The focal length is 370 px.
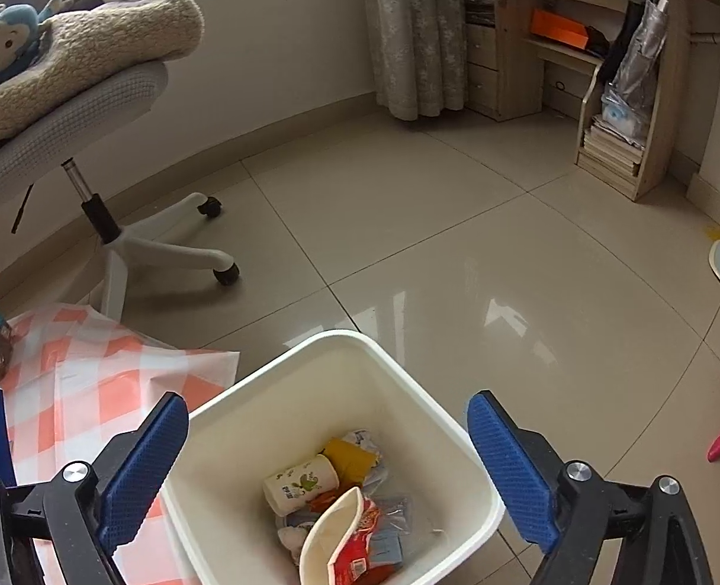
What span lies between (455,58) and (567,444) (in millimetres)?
1178

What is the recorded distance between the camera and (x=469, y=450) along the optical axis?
0.775 ft

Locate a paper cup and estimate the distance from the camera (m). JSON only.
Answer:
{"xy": [301, 483], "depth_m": 0.378}

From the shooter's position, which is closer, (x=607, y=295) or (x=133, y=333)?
(x=133, y=333)

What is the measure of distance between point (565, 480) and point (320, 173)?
107.4cm

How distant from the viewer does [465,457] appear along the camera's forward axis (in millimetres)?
242

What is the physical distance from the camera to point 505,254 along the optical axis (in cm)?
73.9

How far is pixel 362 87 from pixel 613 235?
1035 mm

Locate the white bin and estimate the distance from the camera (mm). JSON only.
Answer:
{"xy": [449, 433], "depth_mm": 250}

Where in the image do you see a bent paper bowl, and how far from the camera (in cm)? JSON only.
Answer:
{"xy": [330, 545], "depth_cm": 29.7}

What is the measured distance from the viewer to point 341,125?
1.275 m

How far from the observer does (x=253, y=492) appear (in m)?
0.377

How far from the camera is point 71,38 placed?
0.939 feet

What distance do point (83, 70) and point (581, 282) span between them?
3.096 ft

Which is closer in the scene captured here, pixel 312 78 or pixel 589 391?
pixel 589 391

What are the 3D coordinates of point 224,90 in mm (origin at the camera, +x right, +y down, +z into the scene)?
(-442, -687, 1036)

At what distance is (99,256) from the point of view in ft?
2.263

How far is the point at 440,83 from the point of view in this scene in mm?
1079

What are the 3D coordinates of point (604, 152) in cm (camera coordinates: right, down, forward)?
(72.6, -40.8, 83.9)

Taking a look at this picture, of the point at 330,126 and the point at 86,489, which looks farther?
the point at 330,126
